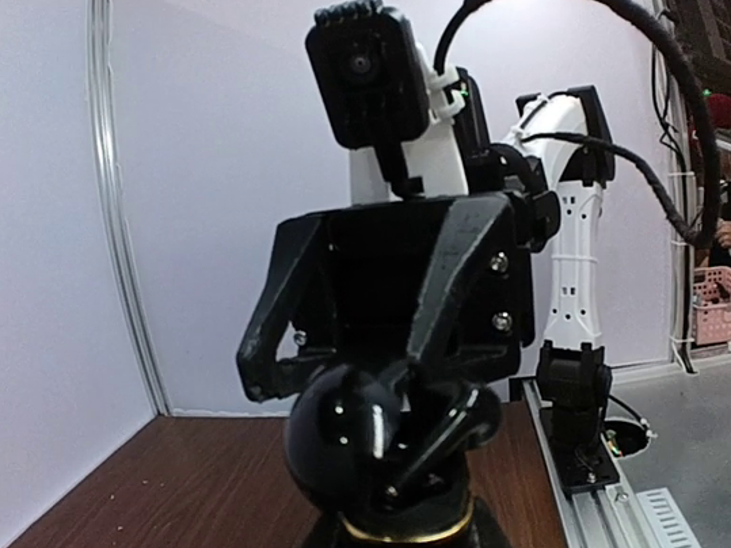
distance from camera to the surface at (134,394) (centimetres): 82.7
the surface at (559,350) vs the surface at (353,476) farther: surface at (559,350)
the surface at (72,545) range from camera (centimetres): 44.2
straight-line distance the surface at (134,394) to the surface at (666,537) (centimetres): 90.9
